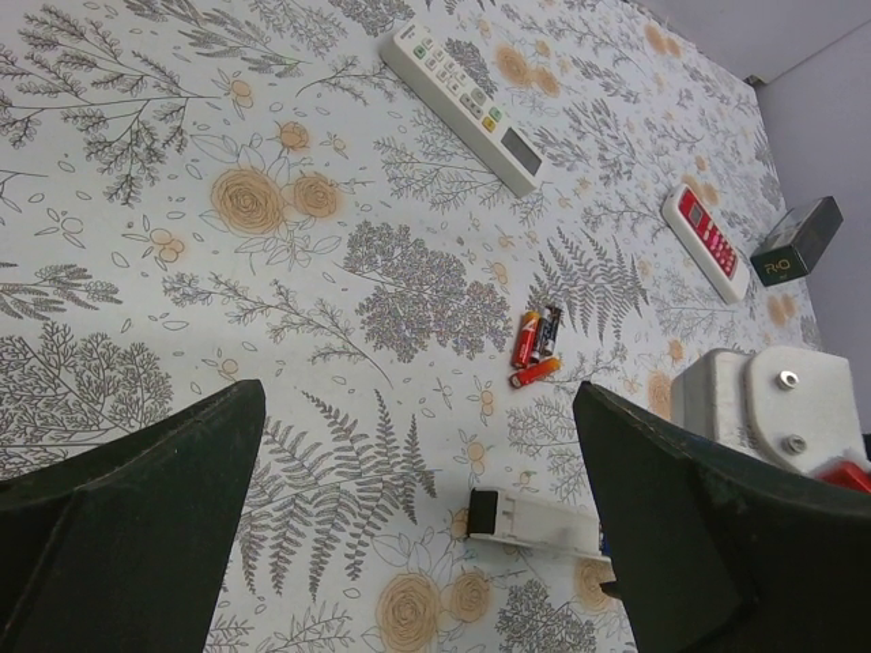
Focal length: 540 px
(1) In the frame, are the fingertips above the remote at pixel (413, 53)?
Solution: no
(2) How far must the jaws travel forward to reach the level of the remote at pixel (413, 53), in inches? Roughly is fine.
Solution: 12 in
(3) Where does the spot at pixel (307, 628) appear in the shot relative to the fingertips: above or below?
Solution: below
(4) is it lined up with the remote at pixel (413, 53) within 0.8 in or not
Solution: no
